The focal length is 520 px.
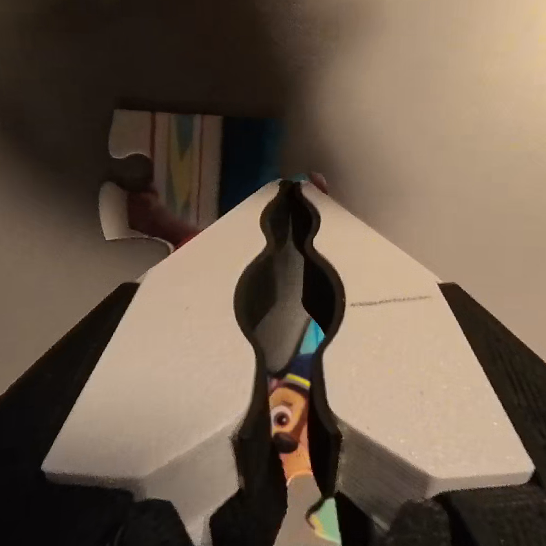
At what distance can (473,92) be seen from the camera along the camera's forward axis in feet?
0.510

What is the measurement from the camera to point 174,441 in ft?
0.233

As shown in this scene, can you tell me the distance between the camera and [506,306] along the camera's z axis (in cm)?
15.8

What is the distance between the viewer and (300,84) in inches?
6.46

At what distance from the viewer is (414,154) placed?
6.28 inches

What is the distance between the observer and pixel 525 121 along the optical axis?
153 millimetres

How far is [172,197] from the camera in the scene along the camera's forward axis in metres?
0.173

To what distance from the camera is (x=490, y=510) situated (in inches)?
2.45
